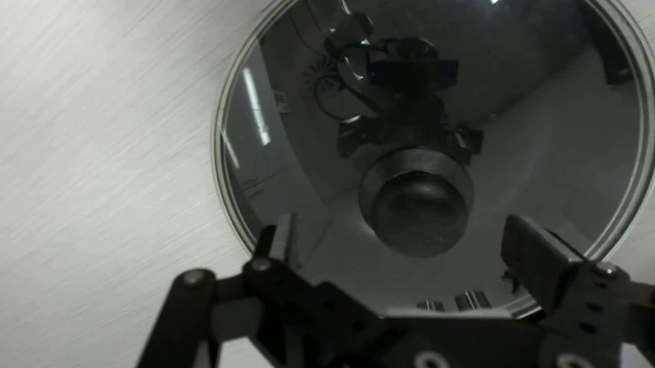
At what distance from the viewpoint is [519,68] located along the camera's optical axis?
286 mm

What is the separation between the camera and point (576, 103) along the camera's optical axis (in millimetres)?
283

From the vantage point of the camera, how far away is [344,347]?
0.080m

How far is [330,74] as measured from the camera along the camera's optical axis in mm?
303

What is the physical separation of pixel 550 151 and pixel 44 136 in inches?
18.79

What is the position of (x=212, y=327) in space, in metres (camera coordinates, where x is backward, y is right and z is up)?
(-0.099, -0.031, -0.038)

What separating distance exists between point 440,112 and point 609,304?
23.6cm

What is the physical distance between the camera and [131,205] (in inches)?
16.19

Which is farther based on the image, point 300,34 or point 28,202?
point 28,202

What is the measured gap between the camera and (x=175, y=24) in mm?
314

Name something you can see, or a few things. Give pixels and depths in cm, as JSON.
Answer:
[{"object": "knob", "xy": [420, 220], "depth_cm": 17.9}, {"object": "lid", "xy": [557, 168], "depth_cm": 30.3}]

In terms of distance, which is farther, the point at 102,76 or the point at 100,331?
the point at 100,331

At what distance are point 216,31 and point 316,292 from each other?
0.281 m

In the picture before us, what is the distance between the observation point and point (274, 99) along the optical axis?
305 millimetres

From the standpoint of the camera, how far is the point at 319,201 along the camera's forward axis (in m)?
0.350

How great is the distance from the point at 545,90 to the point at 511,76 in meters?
0.028

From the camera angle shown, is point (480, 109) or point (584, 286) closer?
point (584, 286)

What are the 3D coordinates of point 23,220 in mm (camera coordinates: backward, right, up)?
(-443, -360, -41)
